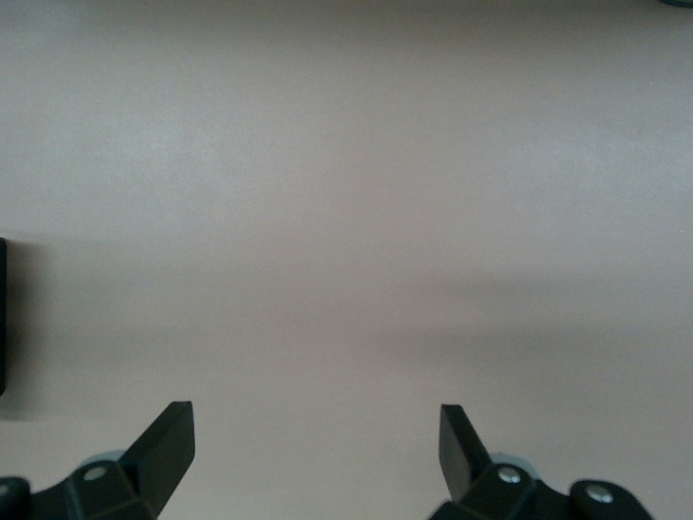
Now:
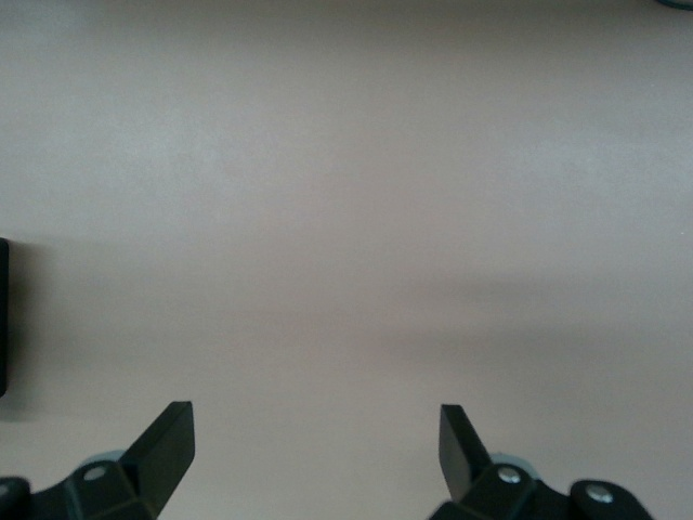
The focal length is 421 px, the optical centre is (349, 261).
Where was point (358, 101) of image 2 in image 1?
[357, 99]
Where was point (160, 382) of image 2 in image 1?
[159, 382]
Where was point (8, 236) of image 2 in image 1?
[6, 236]
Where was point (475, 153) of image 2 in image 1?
[474, 151]
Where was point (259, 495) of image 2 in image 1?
[258, 494]
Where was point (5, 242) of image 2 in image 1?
[4, 241]
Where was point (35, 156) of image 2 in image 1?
[33, 156]
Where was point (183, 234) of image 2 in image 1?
[182, 233]
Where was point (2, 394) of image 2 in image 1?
[1, 394]
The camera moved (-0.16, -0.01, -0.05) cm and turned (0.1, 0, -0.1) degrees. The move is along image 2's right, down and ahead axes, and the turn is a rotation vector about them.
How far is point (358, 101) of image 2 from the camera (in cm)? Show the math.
In image 1: (357, 99)
Lens distortion: small
Without the rotation = (357, 99) rotated by (-0.1, 0, 0.1) degrees = (357, 100)
Parallax in x = 357 - 358 = -1 px, too small to triangulate
Depth by eye ≈ 53.0 cm
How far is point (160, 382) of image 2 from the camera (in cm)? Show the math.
In image 1: (159, 382)
Lens distortion: small
Without the rotation = (159, 382) rotated by (-0.1, 0, 0.1) degrees = (159, 382)
Parallax in x = 159 - 160 = -1 px, too small to triangulate
Depth by eye ≈ 58.1 cm
